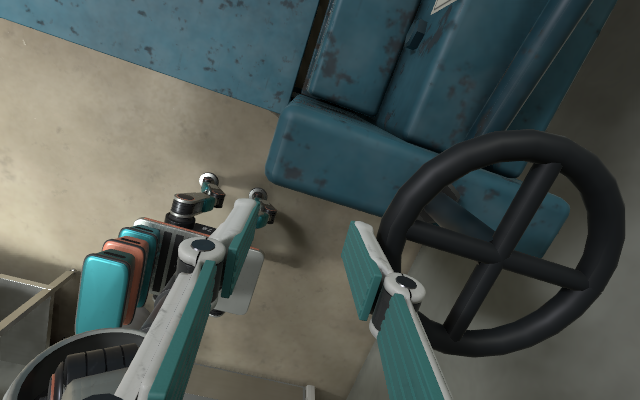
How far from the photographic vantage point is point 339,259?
1.86 metres

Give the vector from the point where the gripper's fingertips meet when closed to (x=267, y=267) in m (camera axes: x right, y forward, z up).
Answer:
(-0.294, 1.683, -0.367)

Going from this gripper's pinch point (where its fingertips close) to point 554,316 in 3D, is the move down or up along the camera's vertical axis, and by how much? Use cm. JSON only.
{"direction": "down", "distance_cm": 5.4}

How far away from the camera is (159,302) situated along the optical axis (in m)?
0.96

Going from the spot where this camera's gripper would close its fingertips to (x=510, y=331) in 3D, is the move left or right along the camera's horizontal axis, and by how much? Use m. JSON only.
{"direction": "right", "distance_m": 0.141}

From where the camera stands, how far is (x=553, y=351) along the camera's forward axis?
0.93m

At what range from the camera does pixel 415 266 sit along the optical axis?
1848 millimetres

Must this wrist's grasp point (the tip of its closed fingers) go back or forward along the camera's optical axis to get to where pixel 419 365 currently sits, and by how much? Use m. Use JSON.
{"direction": "back", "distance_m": 0.080}

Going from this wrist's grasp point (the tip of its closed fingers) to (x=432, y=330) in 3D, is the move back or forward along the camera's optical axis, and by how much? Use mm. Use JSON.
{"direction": "forward", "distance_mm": 42}

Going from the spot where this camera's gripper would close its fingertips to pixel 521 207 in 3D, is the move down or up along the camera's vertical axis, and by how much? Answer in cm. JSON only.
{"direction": "up", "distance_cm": 1.9}

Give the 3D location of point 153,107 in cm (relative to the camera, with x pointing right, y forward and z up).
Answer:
(-79.9, 153.9, 44.4)

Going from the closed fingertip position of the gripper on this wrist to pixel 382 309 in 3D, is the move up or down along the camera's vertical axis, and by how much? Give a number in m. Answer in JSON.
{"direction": "down", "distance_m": 0.021}

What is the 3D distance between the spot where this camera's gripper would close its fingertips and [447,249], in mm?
89

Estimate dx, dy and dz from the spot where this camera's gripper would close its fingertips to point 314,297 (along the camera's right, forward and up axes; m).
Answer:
(-0.024, 1.766, -0.565)

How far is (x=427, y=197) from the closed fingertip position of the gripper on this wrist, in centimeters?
7.4

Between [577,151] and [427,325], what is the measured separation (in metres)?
0.13

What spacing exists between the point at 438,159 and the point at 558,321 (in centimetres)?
14.3

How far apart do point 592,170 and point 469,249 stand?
7.8cm

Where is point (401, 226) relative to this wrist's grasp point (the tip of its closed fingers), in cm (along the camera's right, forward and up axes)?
(5.6, 1.3, 0.8)

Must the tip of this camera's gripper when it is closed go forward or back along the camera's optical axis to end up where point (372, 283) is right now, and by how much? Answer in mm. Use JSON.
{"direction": "back", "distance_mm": 36}
